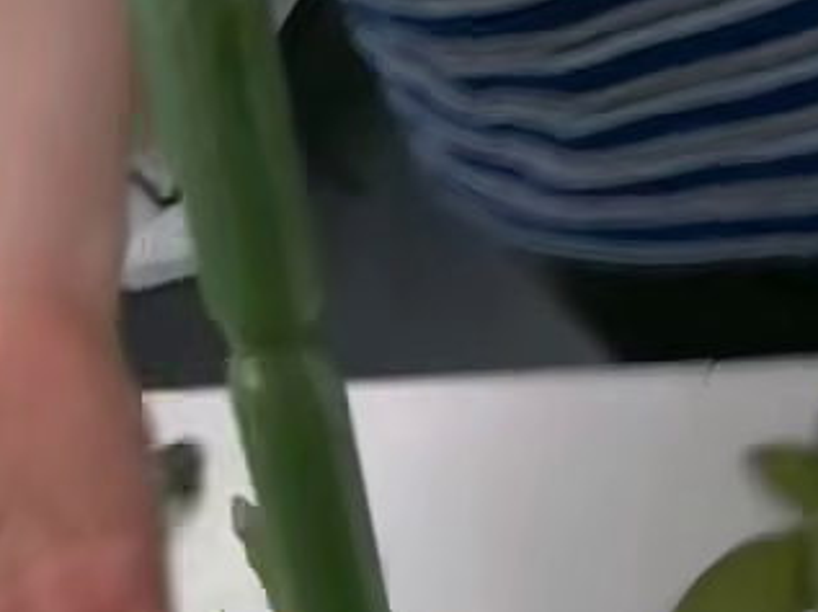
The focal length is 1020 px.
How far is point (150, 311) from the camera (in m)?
2.480
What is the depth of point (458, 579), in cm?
52.3
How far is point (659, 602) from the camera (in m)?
0.450
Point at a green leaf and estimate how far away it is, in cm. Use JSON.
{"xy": [759, 584], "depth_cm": 42.4}
